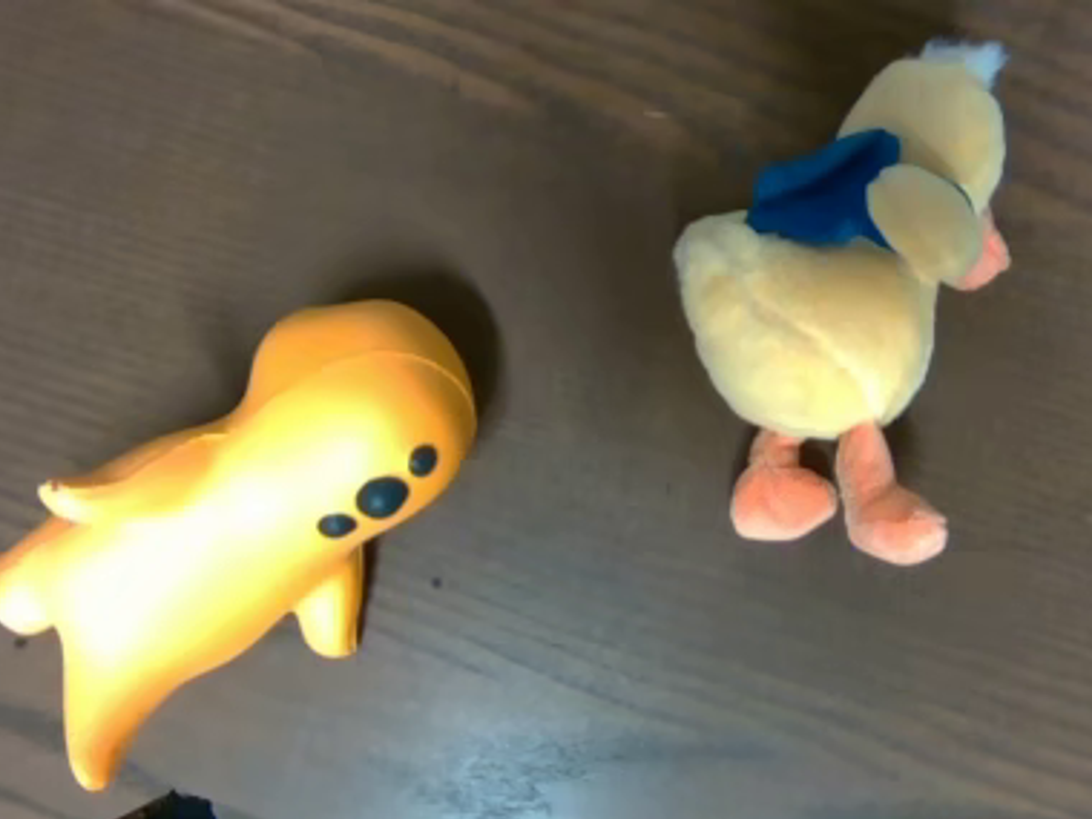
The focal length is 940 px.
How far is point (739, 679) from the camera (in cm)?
30.3
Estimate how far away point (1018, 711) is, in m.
0.304
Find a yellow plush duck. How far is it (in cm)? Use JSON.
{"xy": [811, 271], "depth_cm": 24.1}
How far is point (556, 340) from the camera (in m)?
0.301
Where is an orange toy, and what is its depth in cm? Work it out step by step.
Position in the image: (205, 535)
Edges: (65, 659), (467, 383)
Size in pixels = sqrt((467 - 65)^2 + (659 - 383)^2) = 488 px
Actual size: about 12.8 cm
Depth = focal length * actual size / size in pixels = 940 * 12.8 / 488 = 24.7 cm
